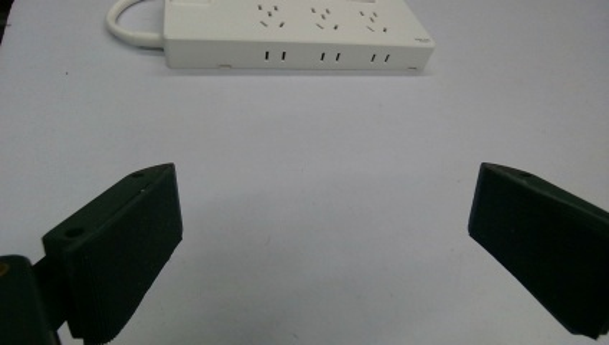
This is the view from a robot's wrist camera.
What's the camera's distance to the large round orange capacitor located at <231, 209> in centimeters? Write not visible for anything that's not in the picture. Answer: not visible
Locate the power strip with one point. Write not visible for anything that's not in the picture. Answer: <293, 35>
